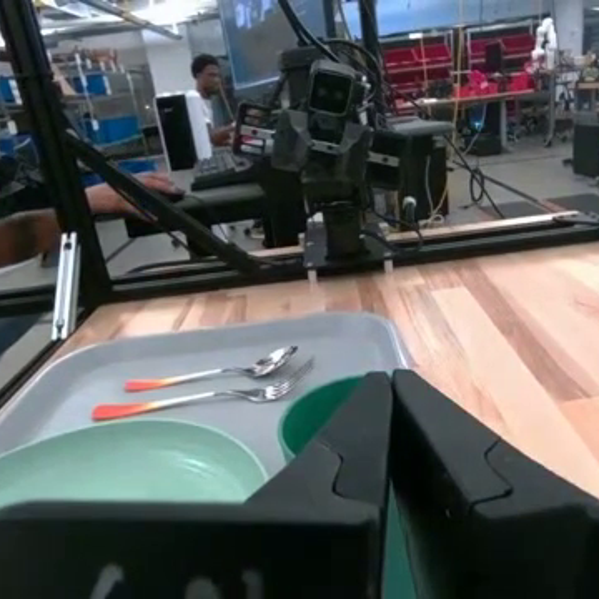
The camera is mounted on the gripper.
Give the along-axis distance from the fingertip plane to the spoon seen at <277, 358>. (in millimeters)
About 396 millimeters
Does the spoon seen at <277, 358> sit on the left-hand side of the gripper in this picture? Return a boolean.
True
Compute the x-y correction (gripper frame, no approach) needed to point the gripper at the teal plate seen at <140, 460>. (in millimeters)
Left 156 millimeters, then down 191 millimeters
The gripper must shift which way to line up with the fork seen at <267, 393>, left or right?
Left
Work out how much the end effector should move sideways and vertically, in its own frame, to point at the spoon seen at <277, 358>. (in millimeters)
Left 73 millimeters, then down 191 millimeters
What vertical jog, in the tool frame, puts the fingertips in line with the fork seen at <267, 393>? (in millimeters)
Down 196 millimeters
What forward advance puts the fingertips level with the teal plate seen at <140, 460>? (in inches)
About 9.0 inches
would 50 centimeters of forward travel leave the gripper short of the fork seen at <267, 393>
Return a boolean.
False
